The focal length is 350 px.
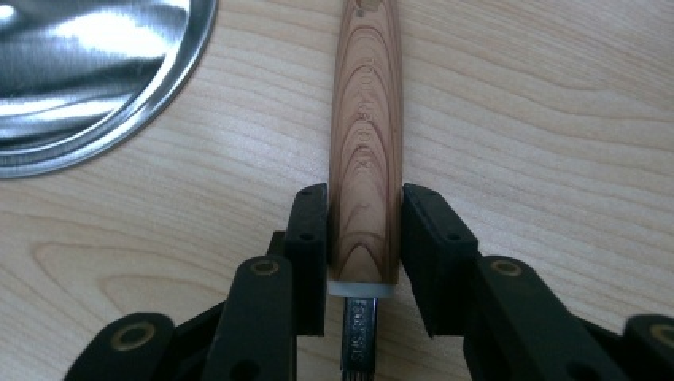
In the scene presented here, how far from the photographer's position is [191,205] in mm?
122

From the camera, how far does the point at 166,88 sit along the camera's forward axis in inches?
5.01

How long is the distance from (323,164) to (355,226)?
0.126 ft

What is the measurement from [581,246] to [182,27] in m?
0.16

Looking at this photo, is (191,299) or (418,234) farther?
(191,299)

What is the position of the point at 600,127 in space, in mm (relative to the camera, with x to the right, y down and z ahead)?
(96, -23, 123)

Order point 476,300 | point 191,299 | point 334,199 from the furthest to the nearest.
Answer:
point 191,299 > point 334,199 > point 476,300

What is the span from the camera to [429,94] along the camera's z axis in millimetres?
127

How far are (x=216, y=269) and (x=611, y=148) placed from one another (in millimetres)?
145

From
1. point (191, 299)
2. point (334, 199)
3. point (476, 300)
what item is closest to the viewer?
point (476, 300)

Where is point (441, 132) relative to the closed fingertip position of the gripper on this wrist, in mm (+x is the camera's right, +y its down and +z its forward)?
(29, -30, 12)

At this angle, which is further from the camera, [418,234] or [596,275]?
[596,275]

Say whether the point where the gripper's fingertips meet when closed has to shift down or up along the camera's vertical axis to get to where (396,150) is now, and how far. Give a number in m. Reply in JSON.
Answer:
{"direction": "up", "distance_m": 0.020}

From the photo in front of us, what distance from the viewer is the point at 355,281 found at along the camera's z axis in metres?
0.09

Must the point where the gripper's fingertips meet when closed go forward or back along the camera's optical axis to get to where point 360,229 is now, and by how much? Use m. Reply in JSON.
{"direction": "back", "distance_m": 0.021}

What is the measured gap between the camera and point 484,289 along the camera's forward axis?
2.58 inches

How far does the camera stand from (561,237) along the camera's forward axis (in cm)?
11.7

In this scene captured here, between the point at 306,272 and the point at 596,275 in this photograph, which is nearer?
the point at 306,272

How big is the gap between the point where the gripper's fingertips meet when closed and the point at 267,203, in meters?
0.03

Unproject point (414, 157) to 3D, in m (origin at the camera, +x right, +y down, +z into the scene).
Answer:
(0.028, -0.012, 0.123)

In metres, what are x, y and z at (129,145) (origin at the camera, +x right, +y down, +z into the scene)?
(-0.076, -0.017, 0.126)

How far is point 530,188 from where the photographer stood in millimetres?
120

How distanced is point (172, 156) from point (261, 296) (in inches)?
3.34

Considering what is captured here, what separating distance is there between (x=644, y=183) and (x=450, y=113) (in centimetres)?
7.1

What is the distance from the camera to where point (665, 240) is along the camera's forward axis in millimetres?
116

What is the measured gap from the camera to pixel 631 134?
0.12 metres

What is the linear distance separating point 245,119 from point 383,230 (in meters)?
0.07
